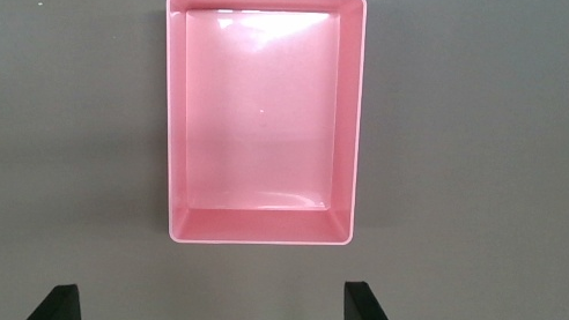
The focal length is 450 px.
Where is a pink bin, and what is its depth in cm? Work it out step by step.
Position in the image: (355, 114)
Endpoints: (167, 116), (359, 119)
Span in pixels = √((359 − 167)² + (119 − 116)²) = 192 px
Physical span ≈ 24.6 cm
Depth = focal length × physical span / span in pixels = 450 × 24.6 / 192 = 57.7 cm
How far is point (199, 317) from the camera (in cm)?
71.6
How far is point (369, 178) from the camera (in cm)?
67.3
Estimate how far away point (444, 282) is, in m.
0.70
